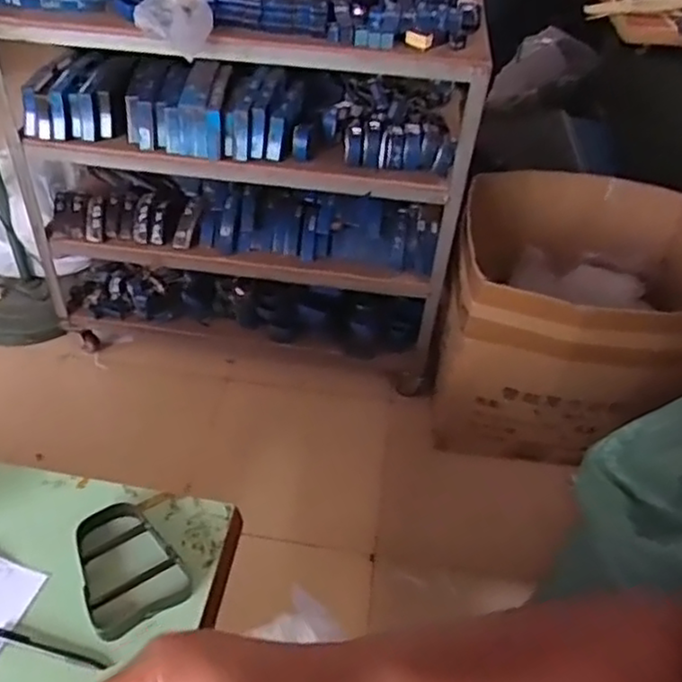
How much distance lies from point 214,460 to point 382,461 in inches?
18.82

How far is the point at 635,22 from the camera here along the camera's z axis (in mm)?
1368

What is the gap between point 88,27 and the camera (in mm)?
1313

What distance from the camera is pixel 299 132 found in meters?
1.50

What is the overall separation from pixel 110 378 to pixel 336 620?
3.065 feet

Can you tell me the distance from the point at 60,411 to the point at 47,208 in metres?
0.58

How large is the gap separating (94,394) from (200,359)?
31.7 centimetres

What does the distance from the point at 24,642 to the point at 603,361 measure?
4.153ft

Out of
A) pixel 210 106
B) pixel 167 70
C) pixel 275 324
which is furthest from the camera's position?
pixel 275 324

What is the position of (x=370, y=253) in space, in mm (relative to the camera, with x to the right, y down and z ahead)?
(76, -226, 1750)

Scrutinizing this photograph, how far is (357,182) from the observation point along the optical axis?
1540 millimetres

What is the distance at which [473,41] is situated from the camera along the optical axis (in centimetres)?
130.0

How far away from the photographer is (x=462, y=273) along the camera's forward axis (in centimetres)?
159.1

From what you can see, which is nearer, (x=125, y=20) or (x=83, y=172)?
(x=125, y=20)

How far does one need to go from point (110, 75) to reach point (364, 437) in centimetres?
112.0

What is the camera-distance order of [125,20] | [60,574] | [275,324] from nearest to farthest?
[60,574], [125,20], [275,324]

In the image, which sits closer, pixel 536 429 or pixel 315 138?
pixel 315 138

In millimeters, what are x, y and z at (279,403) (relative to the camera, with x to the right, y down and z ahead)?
(-176, 180, 1943)

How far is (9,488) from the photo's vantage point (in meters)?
0.89

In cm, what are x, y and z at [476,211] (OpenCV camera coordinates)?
(37.7, -36.0, 189.0)

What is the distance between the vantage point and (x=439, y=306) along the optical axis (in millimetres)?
1747

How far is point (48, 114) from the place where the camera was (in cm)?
151.0

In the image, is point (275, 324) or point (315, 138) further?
point (275, 324)
